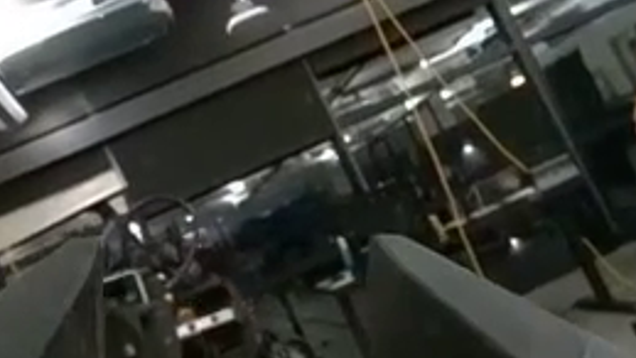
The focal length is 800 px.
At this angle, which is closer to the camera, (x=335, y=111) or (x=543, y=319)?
(x=543, y=319)

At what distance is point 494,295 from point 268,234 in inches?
170.84

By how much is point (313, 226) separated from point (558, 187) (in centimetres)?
133.9

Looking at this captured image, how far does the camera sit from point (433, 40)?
486.8 centimetres

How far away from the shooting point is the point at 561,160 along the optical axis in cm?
472.5

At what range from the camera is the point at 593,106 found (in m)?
4.78

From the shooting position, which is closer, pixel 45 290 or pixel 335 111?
pixel 45 290

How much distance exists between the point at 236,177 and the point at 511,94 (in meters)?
1.63

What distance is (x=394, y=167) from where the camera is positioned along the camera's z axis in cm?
466.6

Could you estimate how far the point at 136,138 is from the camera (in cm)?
466.6

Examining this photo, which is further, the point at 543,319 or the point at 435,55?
the point at 435,55

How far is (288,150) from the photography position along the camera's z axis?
4.68m

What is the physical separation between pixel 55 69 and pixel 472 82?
7.960 ft

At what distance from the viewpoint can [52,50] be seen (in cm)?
433.4

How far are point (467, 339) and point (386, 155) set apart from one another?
15.180 ft

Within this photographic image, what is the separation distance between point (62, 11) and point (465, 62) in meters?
2.32

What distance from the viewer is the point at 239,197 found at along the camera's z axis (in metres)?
4.46

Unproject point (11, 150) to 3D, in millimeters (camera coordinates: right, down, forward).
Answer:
(-1828, -166, 4563)

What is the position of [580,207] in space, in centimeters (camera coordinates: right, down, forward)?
(137.6, 14.4, 462.4)

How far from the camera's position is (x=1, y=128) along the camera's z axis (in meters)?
4.54

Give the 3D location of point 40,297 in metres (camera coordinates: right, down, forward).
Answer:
(-0.029, 0.013, 0.082)
